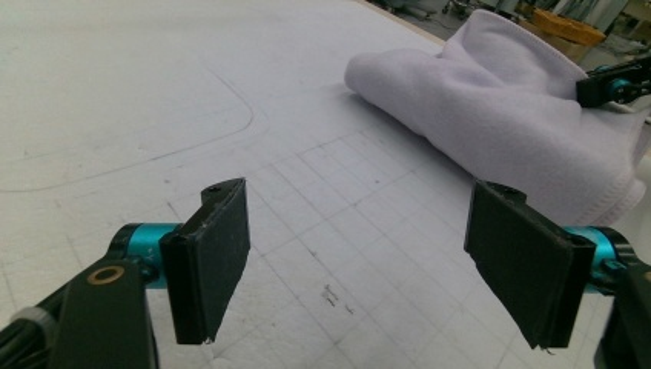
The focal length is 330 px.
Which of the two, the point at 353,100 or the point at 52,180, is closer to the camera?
the point at 52,180

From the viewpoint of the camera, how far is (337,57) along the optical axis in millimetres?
332

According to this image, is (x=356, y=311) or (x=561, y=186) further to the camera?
(x=561, y=186)

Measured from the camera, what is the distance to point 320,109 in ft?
0.809

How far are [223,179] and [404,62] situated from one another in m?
0.156

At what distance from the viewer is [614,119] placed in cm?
24.6

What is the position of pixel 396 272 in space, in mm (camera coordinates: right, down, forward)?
(33, 41, 153)

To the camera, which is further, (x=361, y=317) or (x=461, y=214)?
(x=461, y=214)

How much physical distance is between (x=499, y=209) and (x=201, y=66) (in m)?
0.237

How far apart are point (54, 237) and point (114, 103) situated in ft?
0.323

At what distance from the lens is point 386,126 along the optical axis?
0.251m

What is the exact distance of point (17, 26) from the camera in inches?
9.16

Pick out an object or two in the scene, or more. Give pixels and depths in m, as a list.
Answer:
- towel [498, 116]: 0.202 m

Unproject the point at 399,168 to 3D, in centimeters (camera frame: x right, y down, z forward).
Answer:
(4.9, -1.0, 21.5)

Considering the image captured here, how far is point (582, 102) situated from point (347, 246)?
24.3 cm

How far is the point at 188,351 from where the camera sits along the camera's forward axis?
0.358 feet

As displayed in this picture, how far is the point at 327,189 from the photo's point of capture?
7.23 inches

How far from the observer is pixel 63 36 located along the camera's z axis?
0.782 ft
